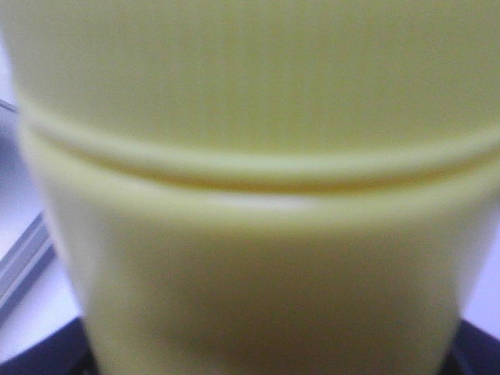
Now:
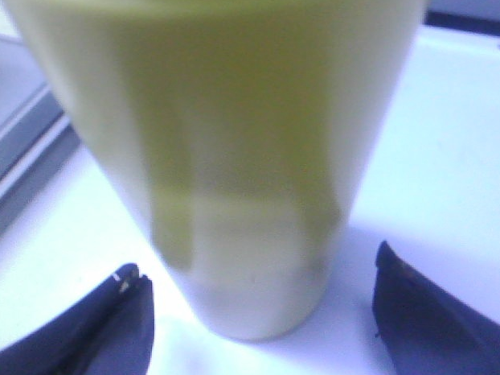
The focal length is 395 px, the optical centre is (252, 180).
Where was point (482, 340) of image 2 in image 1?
on the gripper
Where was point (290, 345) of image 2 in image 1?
out of view
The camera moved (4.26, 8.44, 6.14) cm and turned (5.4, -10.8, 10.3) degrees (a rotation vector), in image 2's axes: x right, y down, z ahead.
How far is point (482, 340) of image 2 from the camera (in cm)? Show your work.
In image 1: it moves with the camera, so can't triangulate
Estimated depth ~ 7.1 cm
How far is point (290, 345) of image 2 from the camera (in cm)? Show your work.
In image 1: out of view, so can't triangulate
Estimated depth ~ 15.7 cm
